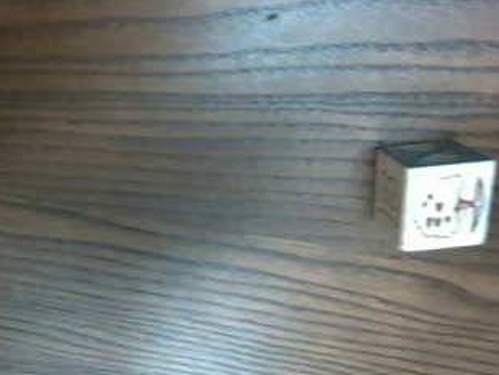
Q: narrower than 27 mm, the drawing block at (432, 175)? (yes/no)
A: no
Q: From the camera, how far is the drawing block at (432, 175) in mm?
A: 173
